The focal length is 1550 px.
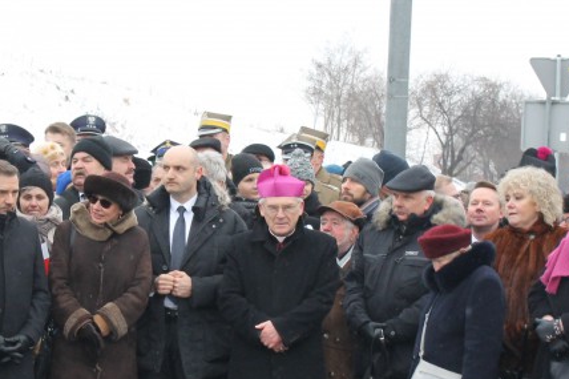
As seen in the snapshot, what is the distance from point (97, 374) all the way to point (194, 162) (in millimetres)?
1530

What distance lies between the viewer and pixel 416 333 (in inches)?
358

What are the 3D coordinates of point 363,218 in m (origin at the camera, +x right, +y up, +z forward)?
(0.52, -0.19, 10.22)

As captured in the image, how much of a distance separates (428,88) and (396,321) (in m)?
52.7

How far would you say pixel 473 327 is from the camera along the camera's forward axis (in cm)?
871

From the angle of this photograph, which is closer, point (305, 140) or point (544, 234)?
point (544, 234)

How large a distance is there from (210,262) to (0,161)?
1.47m

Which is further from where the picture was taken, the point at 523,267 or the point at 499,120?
the point at 499,120

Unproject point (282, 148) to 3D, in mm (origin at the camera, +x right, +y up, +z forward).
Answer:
(-18, 347, 13159)

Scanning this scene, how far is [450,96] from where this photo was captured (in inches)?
2424

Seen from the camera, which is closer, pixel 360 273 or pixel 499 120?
pixel 360 273

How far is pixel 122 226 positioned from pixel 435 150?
5260cm

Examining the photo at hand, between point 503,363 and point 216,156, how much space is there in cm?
244

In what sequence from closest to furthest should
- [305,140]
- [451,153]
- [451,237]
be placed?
[451,237] < [305,140] < [451,153]

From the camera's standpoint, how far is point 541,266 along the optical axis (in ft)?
30.3

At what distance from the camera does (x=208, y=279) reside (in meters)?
9.40

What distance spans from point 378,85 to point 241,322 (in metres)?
55.0

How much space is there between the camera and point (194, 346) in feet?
30.9

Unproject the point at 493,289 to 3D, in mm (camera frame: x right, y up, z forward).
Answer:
(1171, -561, 8768)

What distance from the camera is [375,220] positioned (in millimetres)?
9594

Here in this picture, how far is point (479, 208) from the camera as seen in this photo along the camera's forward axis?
963 centimetres

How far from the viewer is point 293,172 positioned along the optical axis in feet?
37.4

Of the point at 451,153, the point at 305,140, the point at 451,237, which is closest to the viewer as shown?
the point at 451,237
